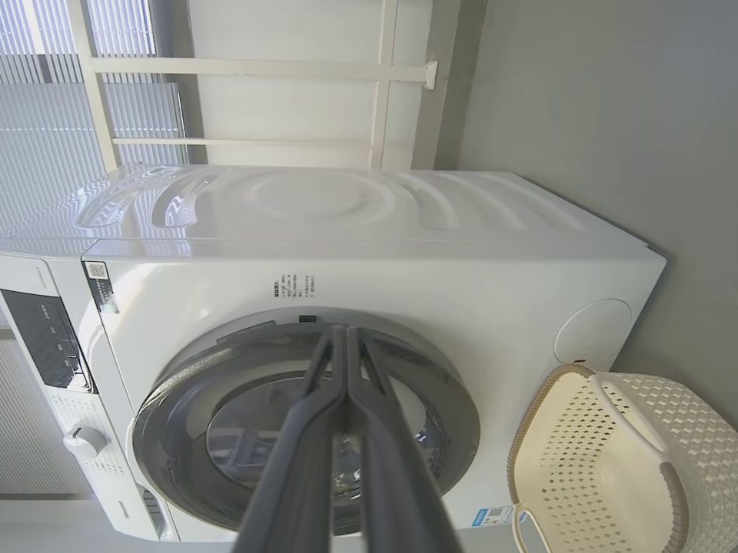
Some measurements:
Measured from the camera, pixel 158,408 is 40.4 centimeters away.
The depth of pixel 637,527 is 51.6 centimeters.
The estimated depth of pixel 48,226 from the camera is 40.2 centimeters.
Looking through the camera, pixel 729,374 is about 42.8 centimeters away.
